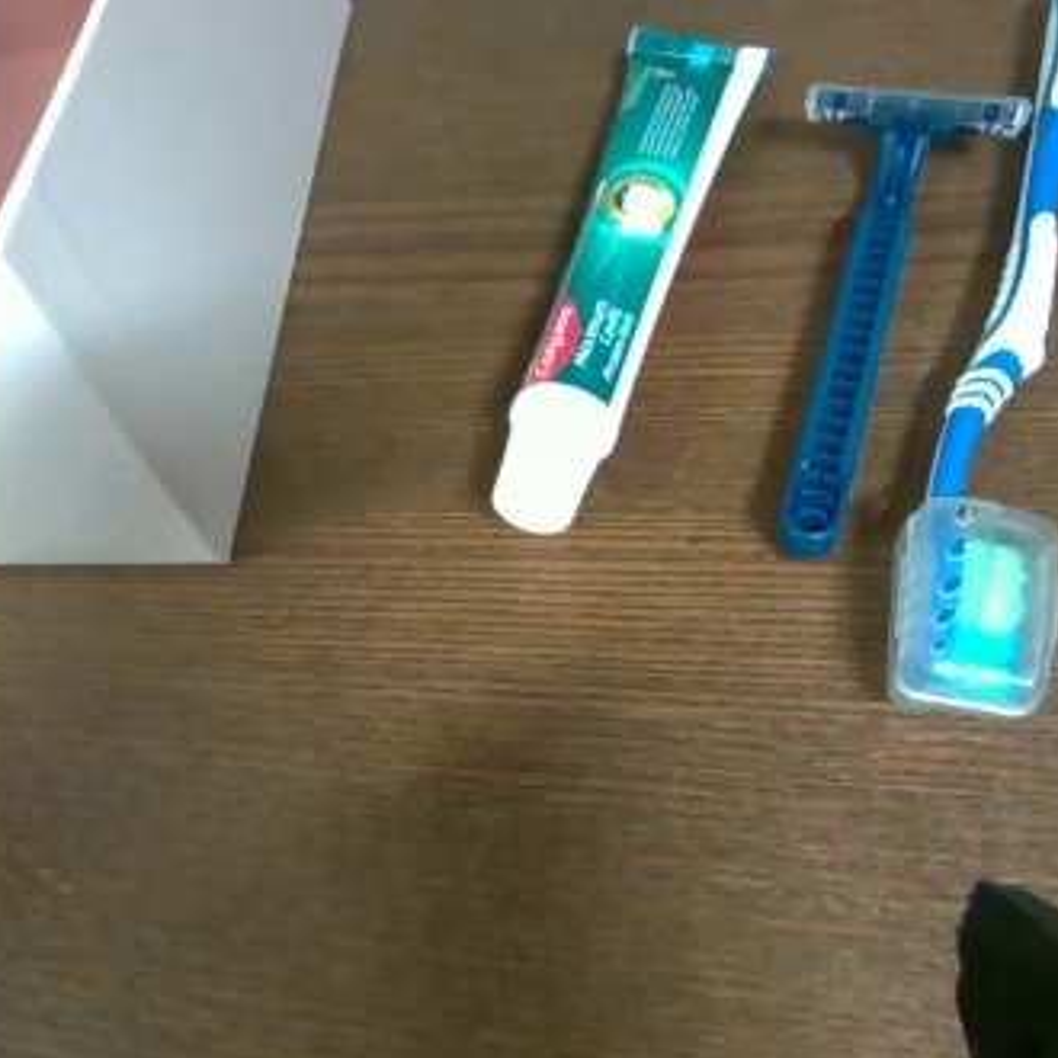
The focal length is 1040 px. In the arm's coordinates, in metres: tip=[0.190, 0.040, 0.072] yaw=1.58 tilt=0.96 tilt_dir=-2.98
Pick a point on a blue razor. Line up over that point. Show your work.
Blue razor: at (851, 319)
Going straight down, the gripper lands at: (517, 1044)
Offset right in the picture ≈ 0.075 m
Offset up in the picture ≈ 0.133 m
Picture right, in the arm's axes = (cos(yaw), sin(yaw)) = (cos(1.58), sin(1.58)) = (-0.009, 1.000)
Picture up, in the arm's axes = (-sin(yaw), cos(yaw)) = (-1.000, -0.009)
Move = offset right × picture right + offset up × picture up = 0.075 × (-0.009, 1.000) + 0.133 × (-1.000, -0.009) = (-0.134, 0.074) m
New position = tip + move = (0.190, 0.040) + (-0.134, 0.074) = (0.056, 0.114) m
Distance to move = √((-0.134)² + 0.074²) = 0.153 m
Lined up before the move (within 0.02 m)? 0.153 ≥ 0.02, so no
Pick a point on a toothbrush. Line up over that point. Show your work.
Toothbrush: at (995, 351)
Going straight down, the gripper lands at: (517, 1044)
Offset right in the picture ≈ 0.098 m
Offset up in the picture ≈ 0.118 m
Picture right, in the arm's axes = (cos(yaw), sin(yaw)) = (cos(1.58), sin(1.58)) = (-0.009, 1.000)
Picture up, in the arm's axes = (-sin(yaw), cos(yaw)) = (-1.000, -0.009)
Move = offset right × picture right + offset up × picture up = 0.098 × (-0.009, 1.000) + 0.118 × (-1.000, -0.009) = (-0.119, 0.097) m
New position = tip + move = (0.190, 0.040) + (-0.119, 0.097) = (0.071, 0.137) m
Distance to move = √((-0.119)² + 0.097²) = 0.154 m
Lined up before the move (within 0.02 m)? 0.154 ≥ 0.02, so no
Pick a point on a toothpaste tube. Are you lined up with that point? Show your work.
Toothpaste tube: at (629, 274)
Going straight down, the gripper lands at: (517, 1044)
Offset right in the picture ≈ 0.032 m
Offset up in the picture ≈ 0.143 m
Picture right, in the arm's axes = (cos(yaw), sin(yaw)) = (cos(1.58), sin(1.58)) = (-0.009, 1.000)
Picture up, in the arm's axes = (-sin(yaw), cos(yaw)) = (-1.000, -0.009)
Move = offset right × picture right + offset up × picture up = 0.032 × (-0.009, 1.000) + 0.143 × (-1.000, -0.009) = (-0.143, 0.031) m
New position = tip + move = (0.190, 0.040) + (-0.143, 0.031) = (0.047, 0.071) m
Distance to move = √((-0.143)² + 0.031²) = 0.146 m
Lined up (within 0.02 m)? 0.146 ≥ 0.02, so no
